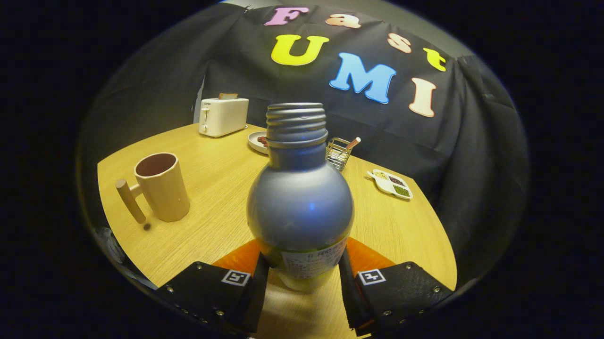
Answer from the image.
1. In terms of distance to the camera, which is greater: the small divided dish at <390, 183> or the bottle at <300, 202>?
The small divided dish
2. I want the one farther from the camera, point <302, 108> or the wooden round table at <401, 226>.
The wooden round table at <401, 226>
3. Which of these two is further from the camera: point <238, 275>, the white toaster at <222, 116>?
The white toaster at <222, 116>
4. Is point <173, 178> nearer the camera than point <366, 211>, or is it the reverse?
Point <173, 178>
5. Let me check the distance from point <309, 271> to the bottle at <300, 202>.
6.7 centimetres
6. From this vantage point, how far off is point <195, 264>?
6.5 centimetres
